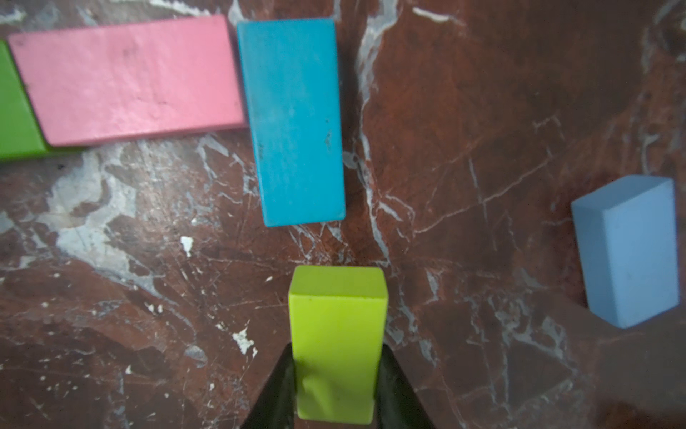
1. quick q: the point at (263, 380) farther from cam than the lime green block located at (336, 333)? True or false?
true
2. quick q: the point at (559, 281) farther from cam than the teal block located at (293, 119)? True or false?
true
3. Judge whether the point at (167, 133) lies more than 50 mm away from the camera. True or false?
true
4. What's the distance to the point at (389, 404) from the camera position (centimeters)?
7.1 cm
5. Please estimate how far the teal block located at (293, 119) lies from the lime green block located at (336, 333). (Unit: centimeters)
6.6 cm
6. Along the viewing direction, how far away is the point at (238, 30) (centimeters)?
7.2 cm
